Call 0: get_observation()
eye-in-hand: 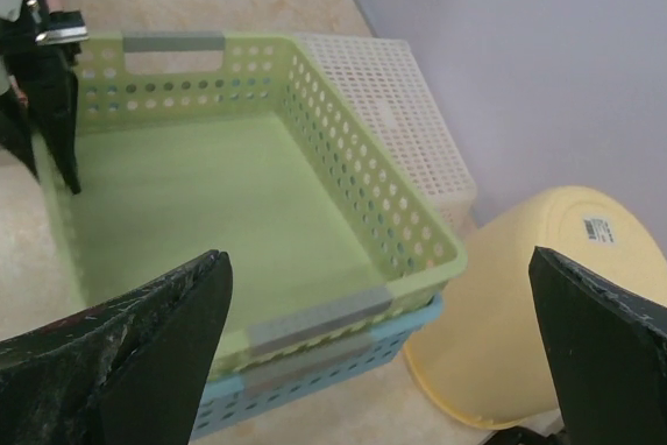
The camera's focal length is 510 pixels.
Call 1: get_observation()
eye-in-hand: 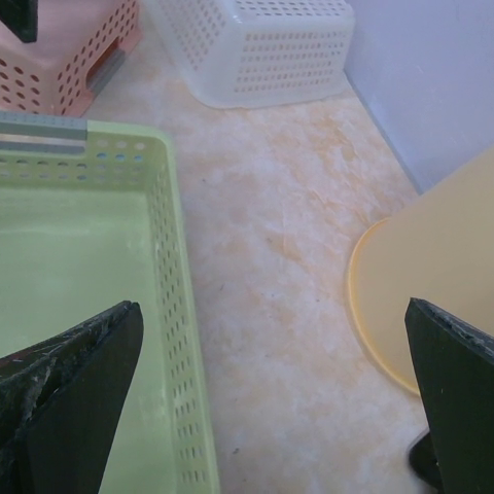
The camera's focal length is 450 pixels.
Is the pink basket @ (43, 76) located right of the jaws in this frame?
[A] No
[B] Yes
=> [A] No
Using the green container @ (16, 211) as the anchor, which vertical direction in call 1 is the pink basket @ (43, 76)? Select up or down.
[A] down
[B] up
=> [B] up
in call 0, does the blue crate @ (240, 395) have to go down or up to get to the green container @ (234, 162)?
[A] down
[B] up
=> [B] up
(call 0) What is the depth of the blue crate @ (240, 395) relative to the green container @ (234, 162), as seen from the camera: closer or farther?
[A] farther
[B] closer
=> [B] closer
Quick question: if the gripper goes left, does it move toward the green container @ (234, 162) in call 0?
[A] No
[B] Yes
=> [B] Yes
